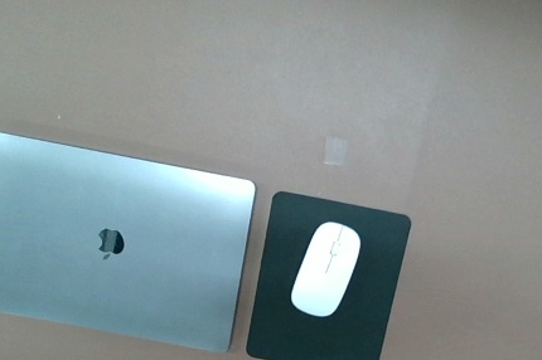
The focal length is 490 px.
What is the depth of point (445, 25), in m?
0.523
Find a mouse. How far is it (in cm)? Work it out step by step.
Pixel: (327, 270)
Edge pixels: (309, 313), (343, 225)
Apparent span = sqrt((343 - 309)^2 + (313 - 225)^2) = 94 px
True span: about 11.0 cm
Depth = focal length * true span / apparent span = 490 * 11.0 / 94 = 57.3 cm
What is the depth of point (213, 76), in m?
0.537
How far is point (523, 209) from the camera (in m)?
0.562
